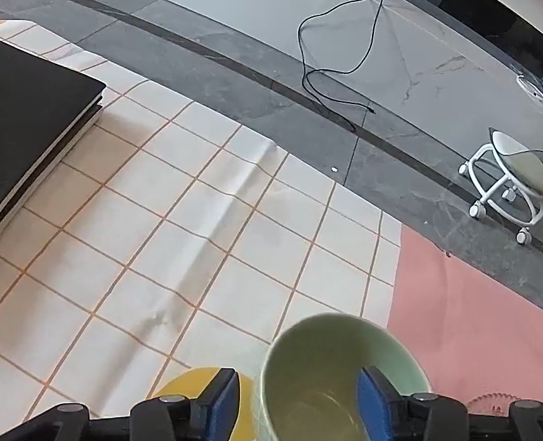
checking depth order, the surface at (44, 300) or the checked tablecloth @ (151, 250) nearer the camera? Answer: surface at (44, 300)
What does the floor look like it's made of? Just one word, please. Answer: Tile
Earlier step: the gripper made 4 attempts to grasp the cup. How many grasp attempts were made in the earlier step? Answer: 4 attempts
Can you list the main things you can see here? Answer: Tablecloth, cup, black item, cable, wheeled stand
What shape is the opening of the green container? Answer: Its opening is round.
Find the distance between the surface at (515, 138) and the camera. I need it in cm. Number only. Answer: 134.3
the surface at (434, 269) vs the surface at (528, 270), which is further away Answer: surface at (528, 270)
